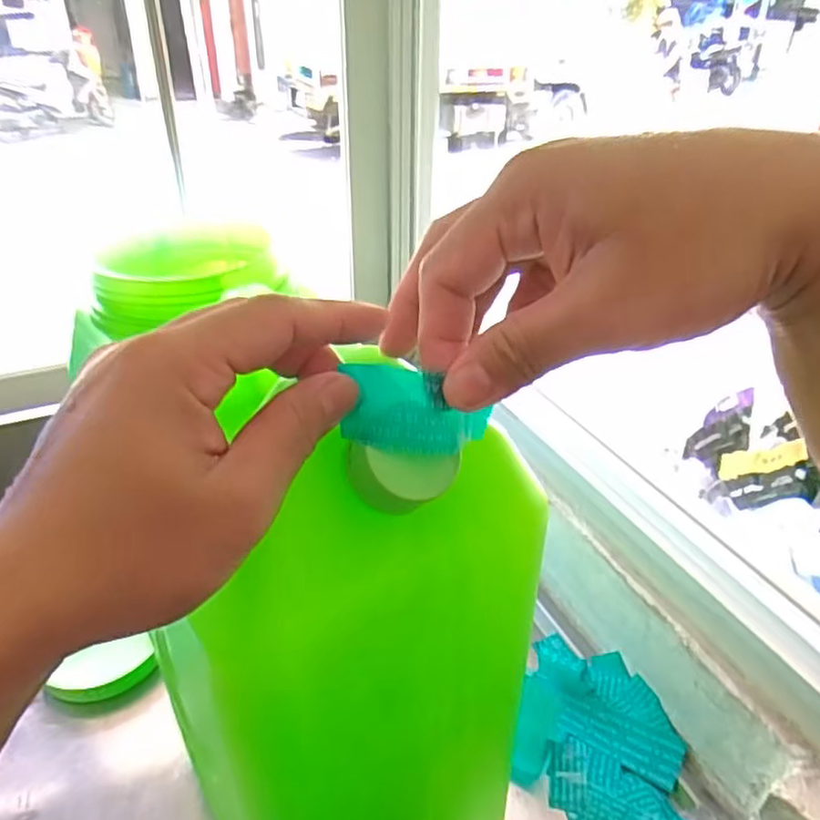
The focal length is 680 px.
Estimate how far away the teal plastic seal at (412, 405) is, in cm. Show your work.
Edges: (338, 367), (490, 416)
Physical span ≈ 5.5 cm
Span in the image = √((490 - 338)² + (416 - 367)²) = 160 px
Distance from the camera = focal length · physical span / span in the image = 680 · 5.5 / 160 = 23.4 cm
